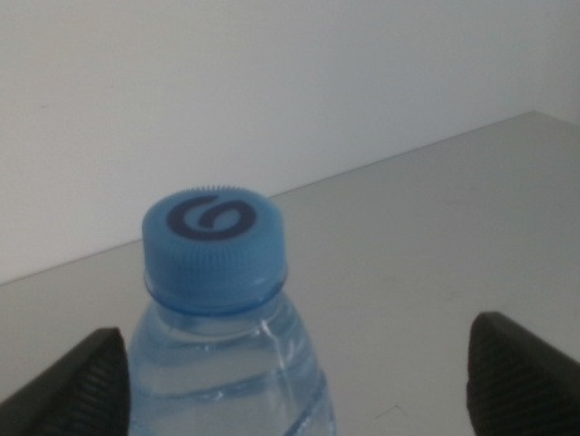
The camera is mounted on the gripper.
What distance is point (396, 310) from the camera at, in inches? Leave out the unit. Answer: 14.7
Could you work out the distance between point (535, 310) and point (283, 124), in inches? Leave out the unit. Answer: 9.1
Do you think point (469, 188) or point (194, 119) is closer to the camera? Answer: point (194, 119)
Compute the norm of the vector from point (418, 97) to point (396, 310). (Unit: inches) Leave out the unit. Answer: 10.2
